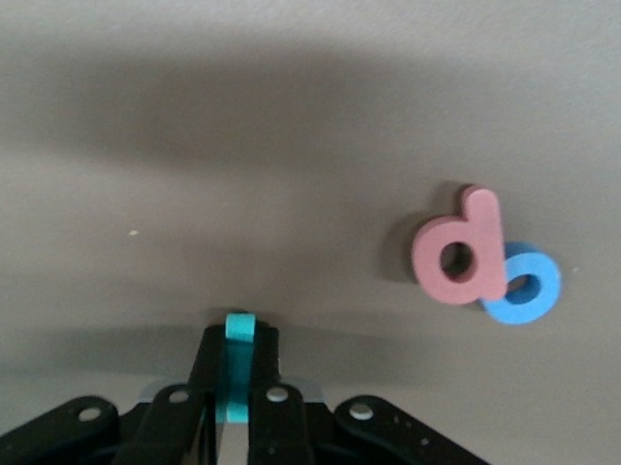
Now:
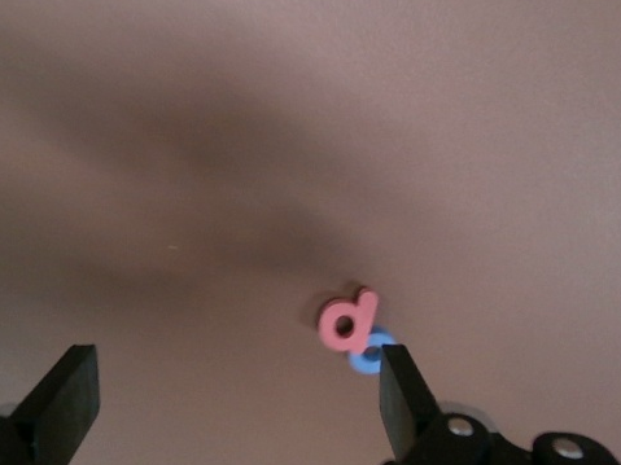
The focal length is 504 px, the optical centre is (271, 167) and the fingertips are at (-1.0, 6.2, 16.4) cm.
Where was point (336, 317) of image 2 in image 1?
[439, 250]
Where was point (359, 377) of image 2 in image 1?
[515, 334]
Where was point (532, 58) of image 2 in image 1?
out of view
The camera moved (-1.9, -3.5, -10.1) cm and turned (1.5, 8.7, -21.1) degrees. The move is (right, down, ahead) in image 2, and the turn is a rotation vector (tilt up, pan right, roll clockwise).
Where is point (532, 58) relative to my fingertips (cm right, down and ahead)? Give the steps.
Match in image 1: out of view, so can't triangulate
Depth by eye ≈ 22.5 cm
Right of the camera ≈ 11.8 cm
Down from the camera ≈ -4.9 cm
From the fingertips = (right, down, depth) − fingertips = (11.8, -4.9, 22.5) − (-1.0, 6.2, 16.4) = (12.8, -11.1, 6.1) cm
Between the fingers? no
